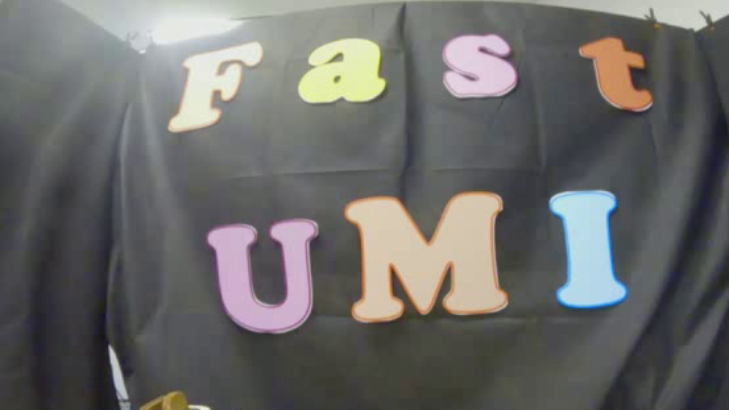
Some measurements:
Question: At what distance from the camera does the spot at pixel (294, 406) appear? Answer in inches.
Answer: Close to 36.3 in.

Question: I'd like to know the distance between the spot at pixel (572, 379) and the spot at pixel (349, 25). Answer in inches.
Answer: Somewhere around 50.0 in.

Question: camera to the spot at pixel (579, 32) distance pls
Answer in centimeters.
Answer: Its depth is about 107.2 cm.

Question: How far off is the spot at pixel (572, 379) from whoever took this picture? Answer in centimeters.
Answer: That's 77.3 cm.

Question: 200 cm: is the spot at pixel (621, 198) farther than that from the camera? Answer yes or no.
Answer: No

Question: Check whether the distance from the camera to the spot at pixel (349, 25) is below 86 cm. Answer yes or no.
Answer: No

